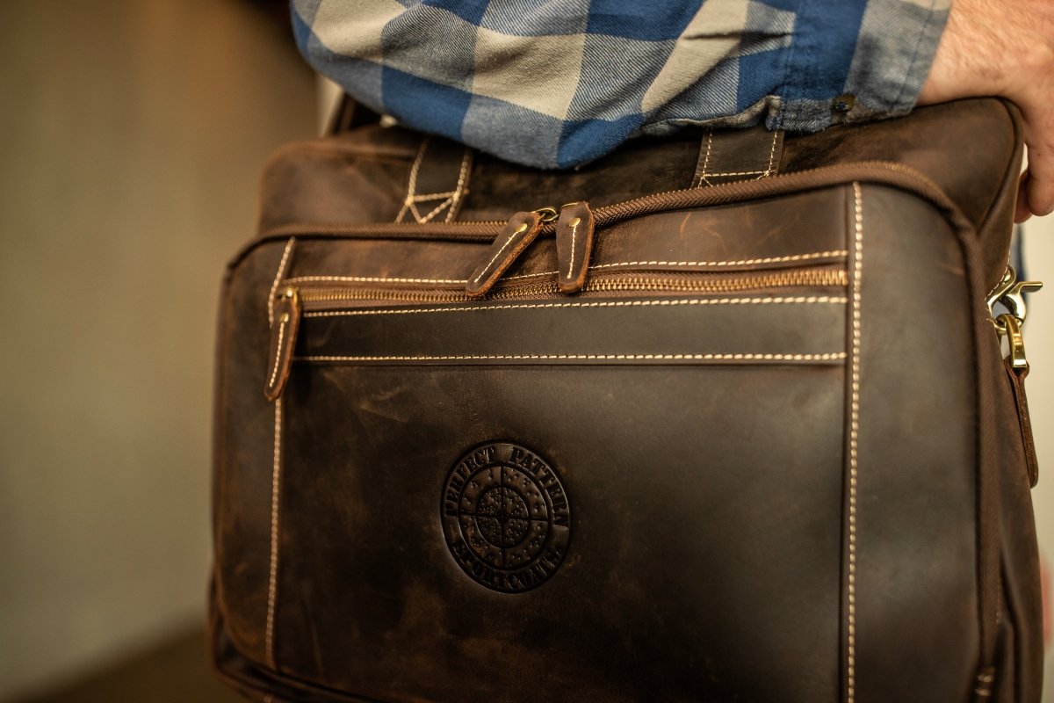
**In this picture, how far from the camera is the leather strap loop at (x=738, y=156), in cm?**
40.0

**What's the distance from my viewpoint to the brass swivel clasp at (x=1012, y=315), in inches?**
15.9

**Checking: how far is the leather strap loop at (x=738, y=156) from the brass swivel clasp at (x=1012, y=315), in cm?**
15.6

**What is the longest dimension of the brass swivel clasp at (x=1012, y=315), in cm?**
5.2

